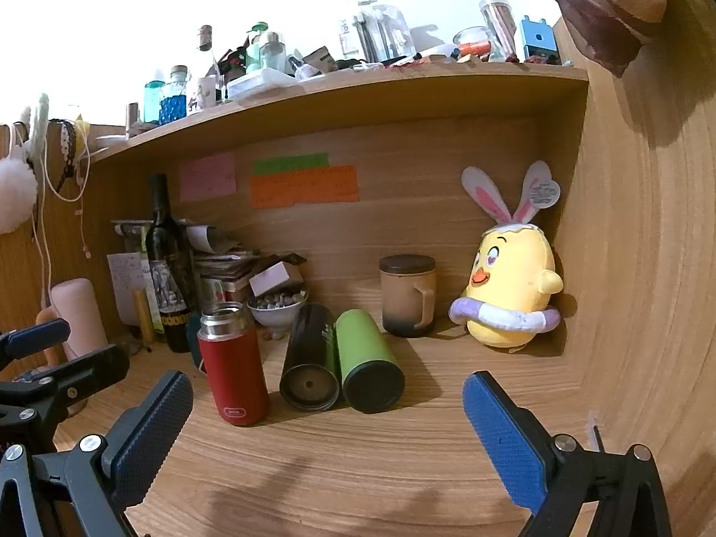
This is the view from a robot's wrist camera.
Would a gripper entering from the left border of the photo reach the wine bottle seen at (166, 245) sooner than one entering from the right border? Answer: yes
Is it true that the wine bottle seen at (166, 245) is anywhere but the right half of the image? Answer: yes
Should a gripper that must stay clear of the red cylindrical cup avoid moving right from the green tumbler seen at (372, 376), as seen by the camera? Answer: no
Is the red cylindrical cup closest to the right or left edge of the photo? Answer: left
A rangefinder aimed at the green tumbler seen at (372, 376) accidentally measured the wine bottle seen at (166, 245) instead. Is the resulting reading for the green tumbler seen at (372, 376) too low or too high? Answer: too high
